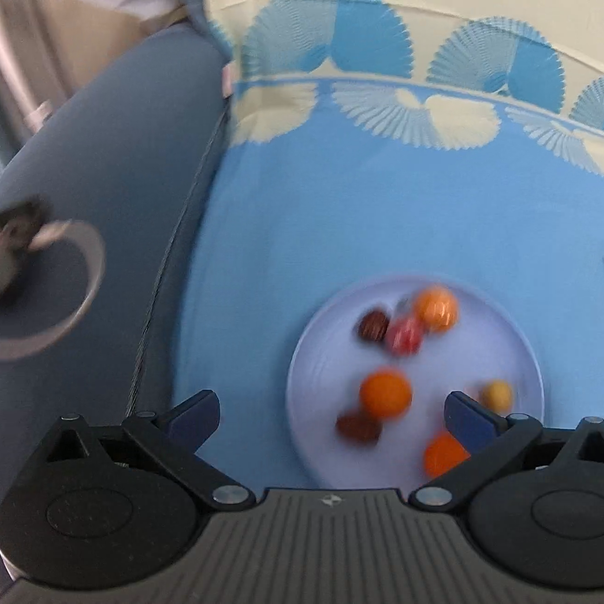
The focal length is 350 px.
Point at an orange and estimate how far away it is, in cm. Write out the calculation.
Pixel: (386, 389)
Edges: (362, 406), (409, 382)
Size in the image = √((409 - 362)² + (406 - 382)²) = 53 px
True size ≈ 3.7 cm
Depth = focal length · true size / size in the image = 350 · 3.7 / 53 = 24.4 cm
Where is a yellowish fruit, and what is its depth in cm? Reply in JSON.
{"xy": [497, 397], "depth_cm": 23.7}
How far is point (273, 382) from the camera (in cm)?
26.1
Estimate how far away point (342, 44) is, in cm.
40.9
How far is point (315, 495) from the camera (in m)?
0.061
